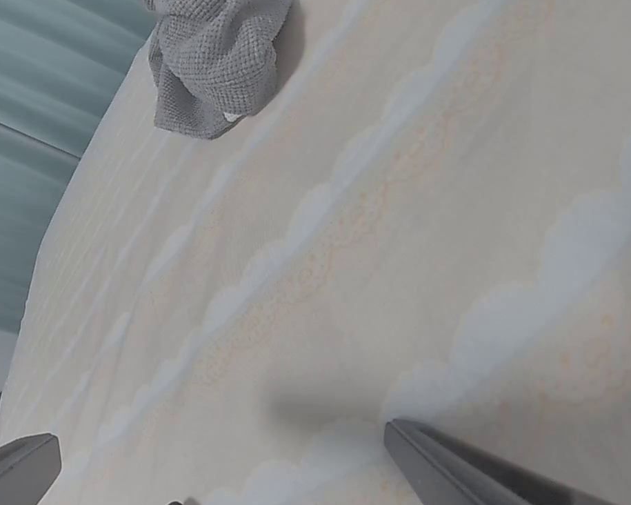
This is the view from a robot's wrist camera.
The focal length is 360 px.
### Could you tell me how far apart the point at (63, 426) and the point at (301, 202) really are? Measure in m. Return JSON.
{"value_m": 0.318}

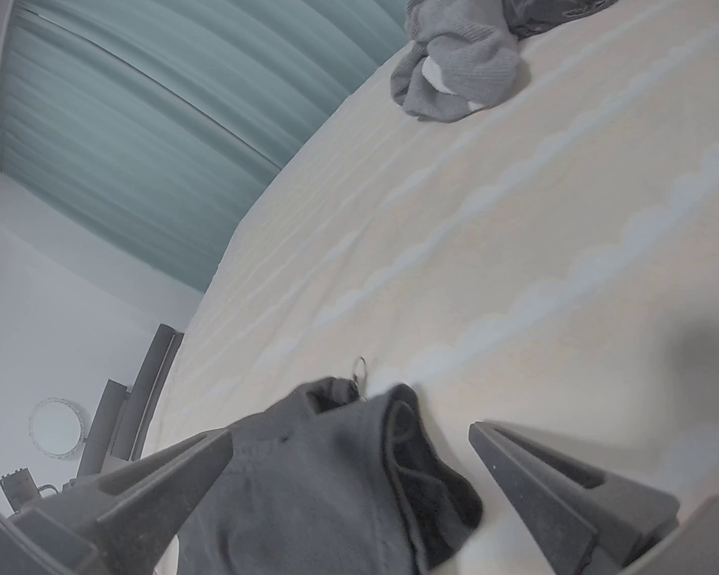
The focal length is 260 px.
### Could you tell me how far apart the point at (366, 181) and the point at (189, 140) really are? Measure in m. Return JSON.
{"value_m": 1.612}

